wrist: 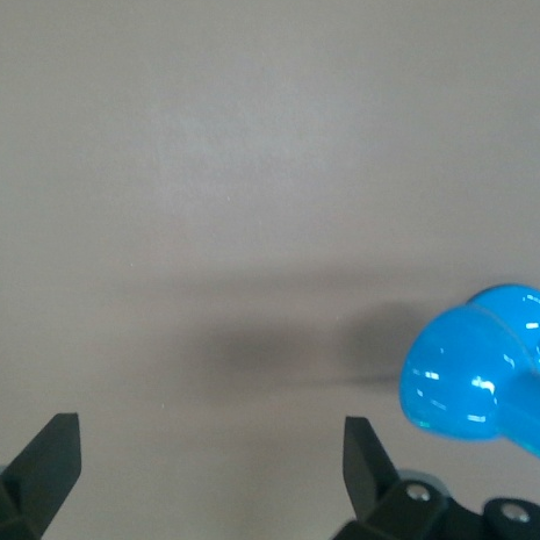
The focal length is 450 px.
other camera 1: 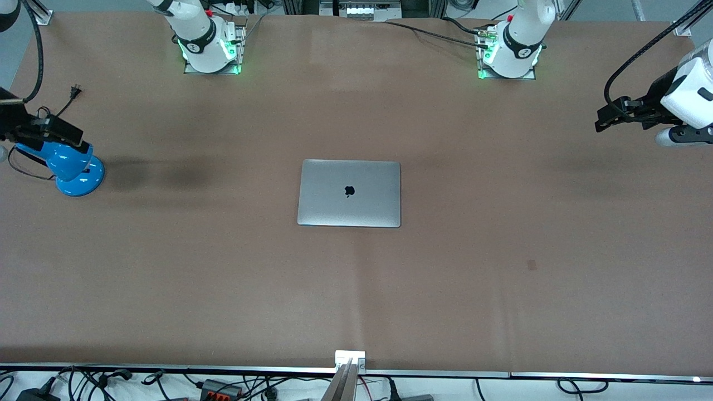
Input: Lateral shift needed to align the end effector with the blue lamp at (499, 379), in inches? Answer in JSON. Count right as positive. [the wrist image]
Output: {"right_in": 7.8}
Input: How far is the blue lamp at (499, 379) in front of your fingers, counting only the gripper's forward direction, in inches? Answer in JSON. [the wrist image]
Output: {"answer_in": 6.2}
